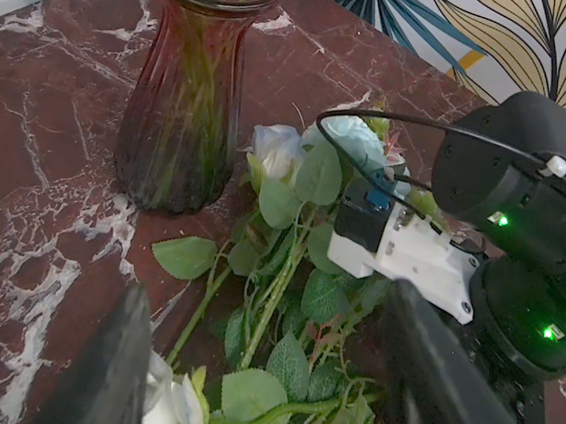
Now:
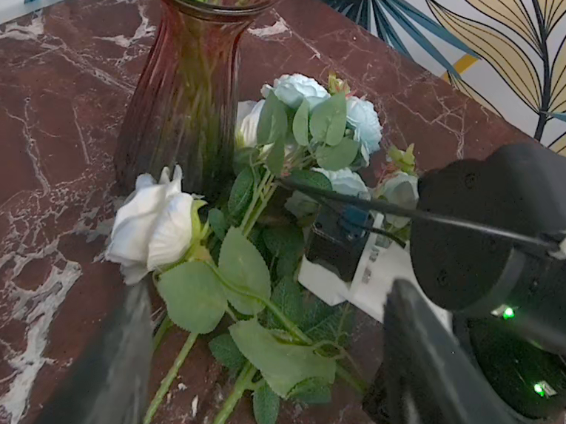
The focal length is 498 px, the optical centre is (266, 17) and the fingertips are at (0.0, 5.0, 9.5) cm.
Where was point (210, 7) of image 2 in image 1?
[213, 2]
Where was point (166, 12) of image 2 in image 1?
[167, 6]
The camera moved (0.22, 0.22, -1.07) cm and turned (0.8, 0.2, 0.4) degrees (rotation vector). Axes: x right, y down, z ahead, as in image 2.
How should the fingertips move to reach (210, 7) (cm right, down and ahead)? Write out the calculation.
Match in image 1: (213, 2)
Lens distortion: small
Corrected for the turn = (213, 2) rotated by (-0.8, -0.2, -0.4) degrees = (211, 9)
Parallax in y = 9 − 7 = 2 px, too small to triangulate
Estimated depth ≈ 30.7 cm
Right of the camera = (x − centre x) × depth ÷ focal length = (210 − 266) × 30.7 ÷ 498 = -3.5 cm
Down from the camera = (y − centre y) × depth ÷ focal length = (7 − 17) × 30.7 ÷ 498 = -0.6 cm
From the fingertips = (right, down, depth) − fingertips = (-3.5, -0.6, 30.7) − (0.0, 5.0, 9.5) = (-3.5, -5.6, 21.2) cm
Would closing now pinch that exact spot? no
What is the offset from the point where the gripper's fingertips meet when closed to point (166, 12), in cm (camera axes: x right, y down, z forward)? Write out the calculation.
Match in image 1: (167, 6)
Lens distortion: small
Corrected for the turn = (167, 6) rotated by (-0.8, -0.2, -0.4) degrees = (165, 14)
Parallax in y = 14 − 12 = 2 px, too small to triangulate
Estimated depth ≈ 33.1 cm
Right of the camera = (x − centre x) × depth ÷ focal length = (166 − 266) × 33.1 ÷ 498 = -6.6 cm
Down from the camera = (y − centre y) × depth ÷ focal length = (12 − 17) × 33.1 ÷ 498 = -0.3 cm
From the fingertips = (right, down, depth) − fingertips = (-6.6, -0.3, 33.1) − (0.0, 5.0, 9.5) = (-6.6, -5.3, 23.6) cm
Would closing now pinch that exact spot? no
